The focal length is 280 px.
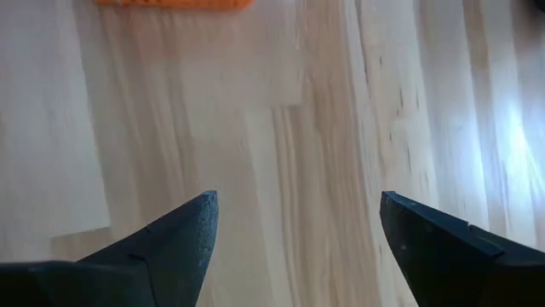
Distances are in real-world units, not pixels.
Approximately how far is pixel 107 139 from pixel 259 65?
101 mm

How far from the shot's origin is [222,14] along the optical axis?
17.1 cm

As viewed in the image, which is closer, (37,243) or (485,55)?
(37,243)

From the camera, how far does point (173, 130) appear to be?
166 mm

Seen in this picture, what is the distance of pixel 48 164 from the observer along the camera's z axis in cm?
15.3

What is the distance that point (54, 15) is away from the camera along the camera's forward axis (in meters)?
0.153

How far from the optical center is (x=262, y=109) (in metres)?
0.177

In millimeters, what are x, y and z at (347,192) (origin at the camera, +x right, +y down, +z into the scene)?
(50, 26, 189)

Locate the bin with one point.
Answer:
[174,4]

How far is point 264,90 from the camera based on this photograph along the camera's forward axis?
177mm

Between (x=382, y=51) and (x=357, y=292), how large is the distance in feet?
0.556

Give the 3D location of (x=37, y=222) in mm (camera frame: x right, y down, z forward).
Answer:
(-132, 38, 152)

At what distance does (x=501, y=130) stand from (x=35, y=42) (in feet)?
1.056

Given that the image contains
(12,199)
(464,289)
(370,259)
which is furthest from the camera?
(370,259)

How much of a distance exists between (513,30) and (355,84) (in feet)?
0.480

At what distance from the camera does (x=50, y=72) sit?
0.501 feet

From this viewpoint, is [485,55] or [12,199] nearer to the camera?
[12,199]

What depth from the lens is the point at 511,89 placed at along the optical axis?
0.217m
